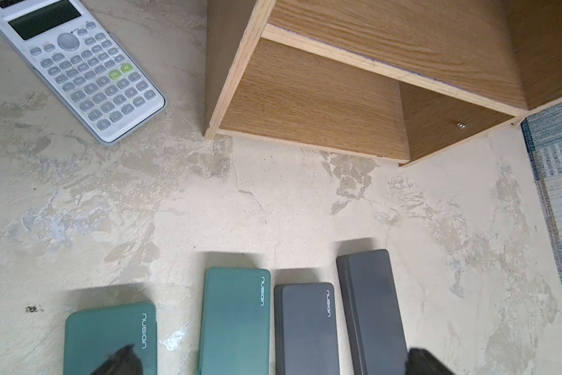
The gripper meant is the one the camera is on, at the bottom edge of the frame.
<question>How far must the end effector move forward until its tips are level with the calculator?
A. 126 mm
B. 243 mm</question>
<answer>B. 243 mm</answer>
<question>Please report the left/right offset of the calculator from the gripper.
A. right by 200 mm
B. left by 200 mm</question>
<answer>B. left by 200 mm</answer>
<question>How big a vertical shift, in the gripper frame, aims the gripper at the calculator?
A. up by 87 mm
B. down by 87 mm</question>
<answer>A. up by 87 mm</answer>
